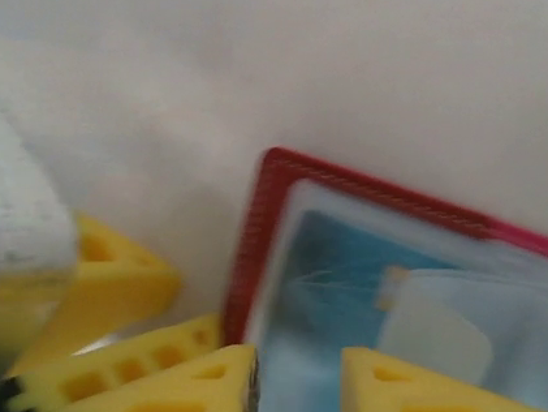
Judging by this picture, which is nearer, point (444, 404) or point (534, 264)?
point (444, 404)

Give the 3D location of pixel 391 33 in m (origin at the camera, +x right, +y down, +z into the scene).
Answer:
(0.028, -0.042, 0.121)

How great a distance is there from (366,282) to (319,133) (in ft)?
0.129

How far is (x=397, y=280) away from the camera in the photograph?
12.2 centimetres

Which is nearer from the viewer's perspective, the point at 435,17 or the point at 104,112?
the point at 435,17

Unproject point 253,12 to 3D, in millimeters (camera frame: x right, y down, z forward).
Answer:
(-6, -53, 138)

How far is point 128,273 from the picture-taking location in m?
0.137

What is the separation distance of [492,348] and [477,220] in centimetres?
2.9

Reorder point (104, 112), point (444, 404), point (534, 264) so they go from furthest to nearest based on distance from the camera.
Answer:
point (104, 112) → point (534, 264) → point (444, 404)

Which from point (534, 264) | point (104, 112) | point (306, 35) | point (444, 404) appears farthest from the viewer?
point (104, 112)

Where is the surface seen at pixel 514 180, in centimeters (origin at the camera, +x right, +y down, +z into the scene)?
(5.3, -0.6, 11.1)

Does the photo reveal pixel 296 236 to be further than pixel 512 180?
Yes

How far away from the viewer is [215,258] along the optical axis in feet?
0.496

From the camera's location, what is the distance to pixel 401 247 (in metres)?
0.122

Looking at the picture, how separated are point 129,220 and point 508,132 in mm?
115

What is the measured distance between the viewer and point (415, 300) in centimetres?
12.0

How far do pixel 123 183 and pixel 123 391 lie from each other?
4.00 inches

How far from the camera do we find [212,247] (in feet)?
0.497

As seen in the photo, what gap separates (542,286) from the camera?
11.0 centimetres

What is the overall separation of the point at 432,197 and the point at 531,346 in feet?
0.128

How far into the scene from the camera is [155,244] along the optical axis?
0.531 ft

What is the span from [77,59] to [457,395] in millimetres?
155

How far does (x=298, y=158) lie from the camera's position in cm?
13.5
